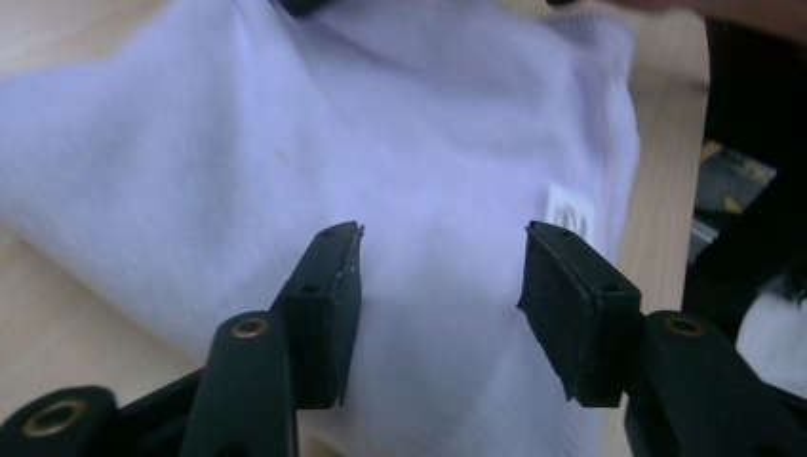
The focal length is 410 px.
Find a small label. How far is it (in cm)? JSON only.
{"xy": [570, 208], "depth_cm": 19.0}
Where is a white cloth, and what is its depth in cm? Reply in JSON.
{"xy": [393, 115], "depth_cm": 18.6}
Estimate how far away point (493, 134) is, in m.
0.196
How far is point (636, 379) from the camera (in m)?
0.069
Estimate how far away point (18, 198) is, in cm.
10.7
